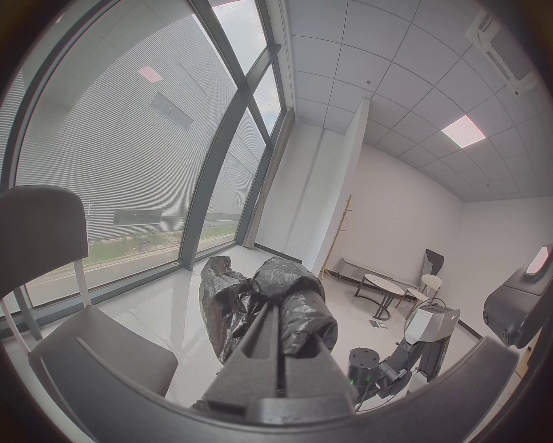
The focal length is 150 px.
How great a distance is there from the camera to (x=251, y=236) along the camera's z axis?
295.8cm

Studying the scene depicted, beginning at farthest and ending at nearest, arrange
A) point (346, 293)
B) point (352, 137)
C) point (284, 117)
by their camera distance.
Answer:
point (284, 117), point (346, 293), point (352, 137)

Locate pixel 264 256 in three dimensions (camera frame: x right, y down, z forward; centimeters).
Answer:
(-22.7, 63.9, 279.5)

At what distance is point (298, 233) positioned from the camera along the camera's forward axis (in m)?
3.027

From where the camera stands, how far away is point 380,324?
55.70 inches

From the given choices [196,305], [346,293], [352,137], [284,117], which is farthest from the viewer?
[284,117]

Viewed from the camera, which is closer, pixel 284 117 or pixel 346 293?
pixel 346 293

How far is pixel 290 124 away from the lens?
2.696 m

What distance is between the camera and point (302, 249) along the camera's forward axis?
3.030 metres

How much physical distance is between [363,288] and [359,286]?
450mm

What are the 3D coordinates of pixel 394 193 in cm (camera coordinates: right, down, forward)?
(247.6, -61.2, 260.2)

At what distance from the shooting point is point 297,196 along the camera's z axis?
9.779 feet

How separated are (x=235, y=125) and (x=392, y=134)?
8.711 ft

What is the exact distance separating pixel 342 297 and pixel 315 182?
84.61 inches

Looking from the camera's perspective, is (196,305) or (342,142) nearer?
(196,305)

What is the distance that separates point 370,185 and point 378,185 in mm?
191

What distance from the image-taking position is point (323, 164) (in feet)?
9.348

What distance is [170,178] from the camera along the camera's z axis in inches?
41.52

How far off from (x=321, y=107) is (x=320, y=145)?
2.586 feet

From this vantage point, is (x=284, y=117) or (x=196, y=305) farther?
(x=284, y=117)

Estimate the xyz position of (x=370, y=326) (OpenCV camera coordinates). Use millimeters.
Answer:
(1131, 1236, 1374)

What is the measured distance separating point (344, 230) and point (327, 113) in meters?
2.236

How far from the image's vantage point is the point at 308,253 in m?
2.535
